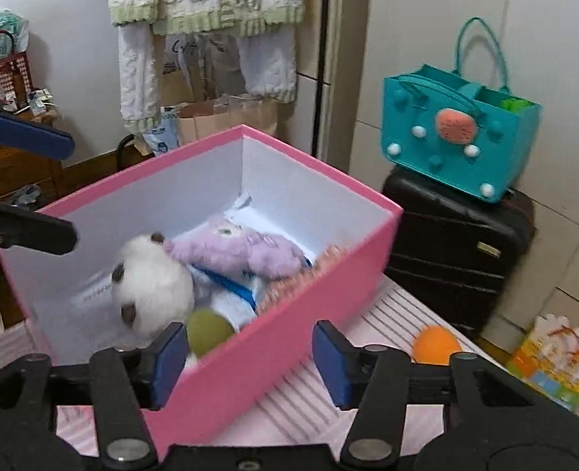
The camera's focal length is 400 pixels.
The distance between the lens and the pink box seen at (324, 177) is 0.39 meters.
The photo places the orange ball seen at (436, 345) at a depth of 0.33 meters.
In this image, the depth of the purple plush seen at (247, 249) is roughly 0.36 meters.
